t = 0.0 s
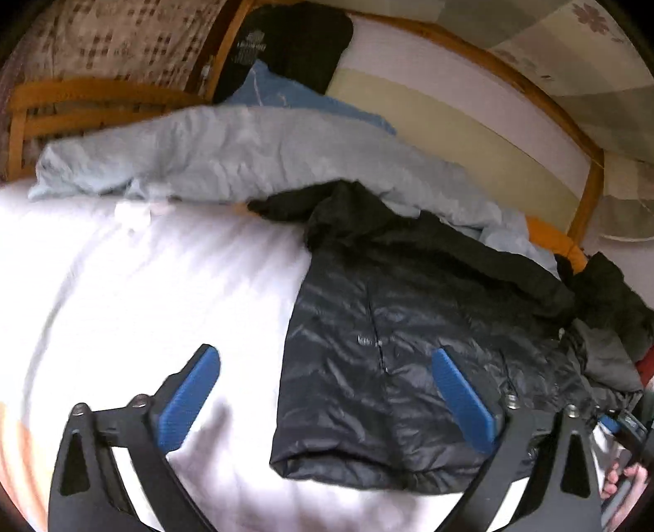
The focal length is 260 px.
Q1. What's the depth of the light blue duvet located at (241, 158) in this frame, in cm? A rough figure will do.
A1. About 53 centimeters from the camera.

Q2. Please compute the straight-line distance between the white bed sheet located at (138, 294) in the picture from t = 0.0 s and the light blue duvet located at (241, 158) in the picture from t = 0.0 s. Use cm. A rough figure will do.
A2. Straight line: 43 centimeters.

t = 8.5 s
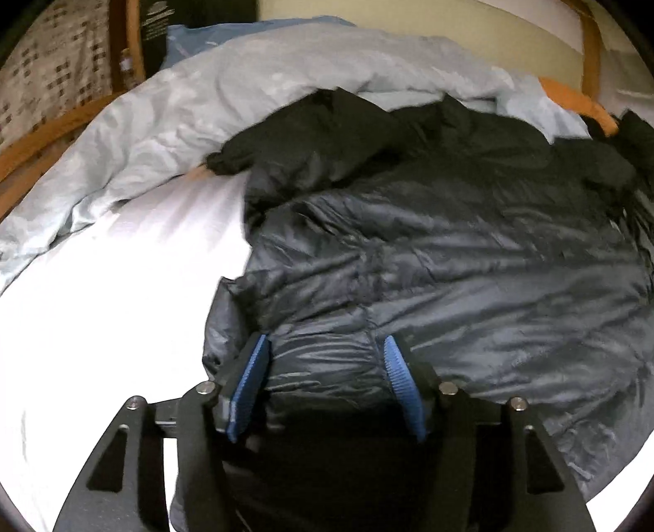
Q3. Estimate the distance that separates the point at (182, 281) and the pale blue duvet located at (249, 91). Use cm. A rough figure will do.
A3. It's about 39 centimeters.

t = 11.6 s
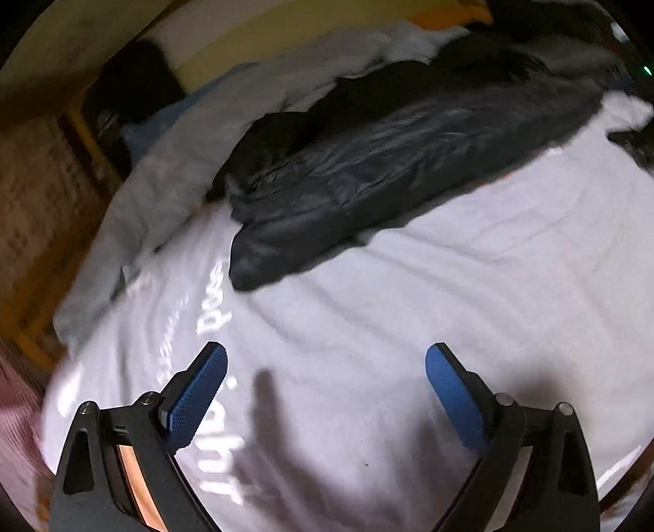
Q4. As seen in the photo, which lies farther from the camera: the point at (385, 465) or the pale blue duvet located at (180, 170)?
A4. The pale blue duvet located at (180, 170), it's more distant.

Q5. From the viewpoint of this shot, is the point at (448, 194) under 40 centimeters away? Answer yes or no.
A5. yes

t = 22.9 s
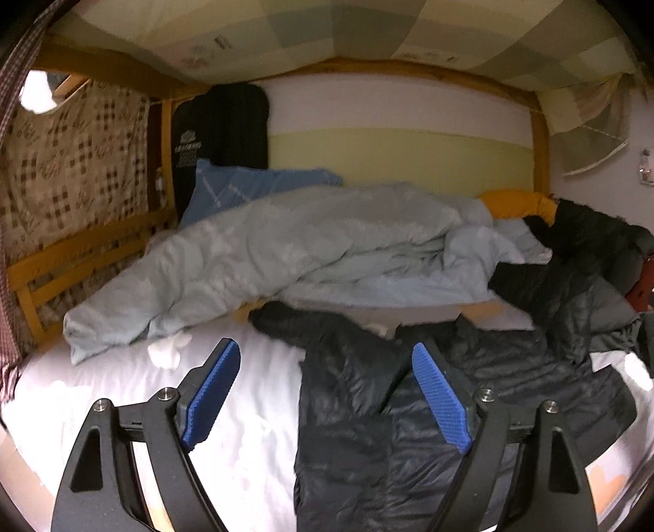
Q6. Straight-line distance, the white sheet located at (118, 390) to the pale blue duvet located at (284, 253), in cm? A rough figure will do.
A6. They're about 55 centimeters apart.

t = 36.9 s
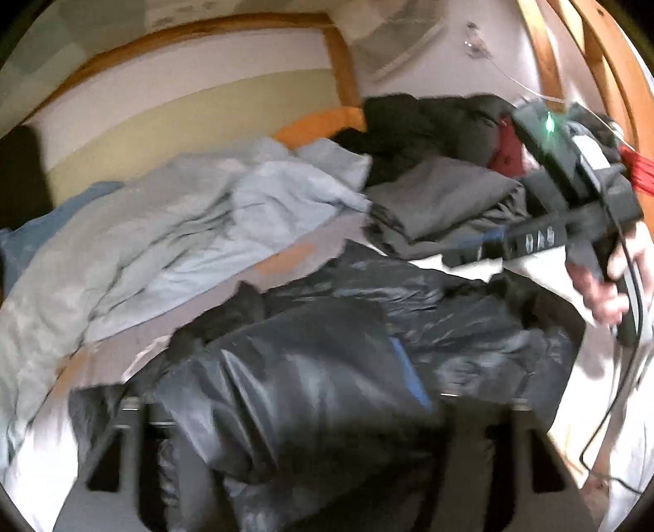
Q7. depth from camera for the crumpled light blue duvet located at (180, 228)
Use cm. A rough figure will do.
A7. Maybe 60 centimeters.

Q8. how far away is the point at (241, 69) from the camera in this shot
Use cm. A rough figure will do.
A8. I'd say 84 centimeters.

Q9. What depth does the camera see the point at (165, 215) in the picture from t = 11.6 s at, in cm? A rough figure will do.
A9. Approximately 51 centimeters.

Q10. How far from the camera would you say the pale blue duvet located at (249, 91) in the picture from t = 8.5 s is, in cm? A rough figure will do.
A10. Maybe 38 centimeters.

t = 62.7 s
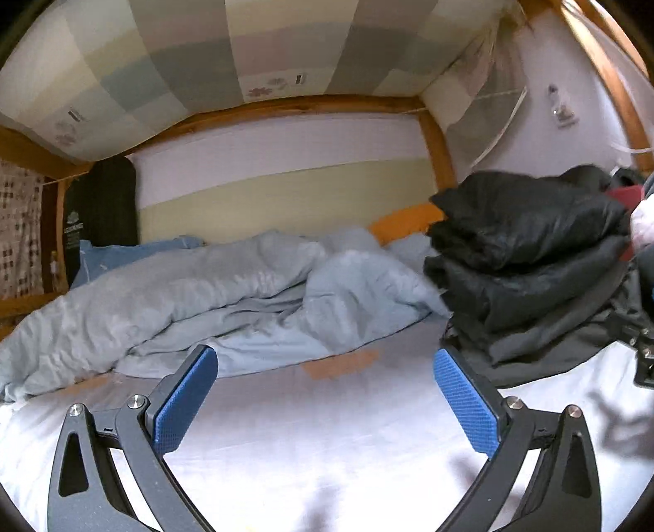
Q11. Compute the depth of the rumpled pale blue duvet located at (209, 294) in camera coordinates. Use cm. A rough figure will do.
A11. The depth is 60 centimeters.

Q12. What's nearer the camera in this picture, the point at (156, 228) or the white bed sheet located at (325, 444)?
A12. The white bed sheet located at (325, 444) is in front.

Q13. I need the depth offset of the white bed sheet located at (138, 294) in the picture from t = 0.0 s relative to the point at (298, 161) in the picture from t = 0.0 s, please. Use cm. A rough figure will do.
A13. -38 centimeters, approximately.

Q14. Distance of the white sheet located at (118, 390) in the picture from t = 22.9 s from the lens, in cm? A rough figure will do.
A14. 30 centimeters or so.

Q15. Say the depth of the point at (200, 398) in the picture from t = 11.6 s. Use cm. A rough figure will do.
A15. The depth is 8 centimeters.

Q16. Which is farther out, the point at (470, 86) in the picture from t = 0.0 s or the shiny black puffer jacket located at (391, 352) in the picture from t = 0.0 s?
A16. Looks like the point at (470, 86) in the picture from t = 0.0 s.

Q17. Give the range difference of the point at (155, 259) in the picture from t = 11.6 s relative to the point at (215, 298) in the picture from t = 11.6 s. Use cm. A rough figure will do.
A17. About 22 centimeters.

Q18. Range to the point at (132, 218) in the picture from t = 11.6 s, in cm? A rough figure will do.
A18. I'd estimate 52 centimeters.

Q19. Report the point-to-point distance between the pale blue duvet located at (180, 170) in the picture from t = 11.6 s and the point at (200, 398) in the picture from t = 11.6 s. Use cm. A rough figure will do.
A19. roughly 65 centimeters

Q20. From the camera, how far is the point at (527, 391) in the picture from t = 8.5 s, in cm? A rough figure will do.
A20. Maybe 9 centimeters.

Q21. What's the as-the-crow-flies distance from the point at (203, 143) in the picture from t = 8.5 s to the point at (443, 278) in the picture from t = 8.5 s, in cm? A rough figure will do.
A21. Somewhere around 42 centimeters.

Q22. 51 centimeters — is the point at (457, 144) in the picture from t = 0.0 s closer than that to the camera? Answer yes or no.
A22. no

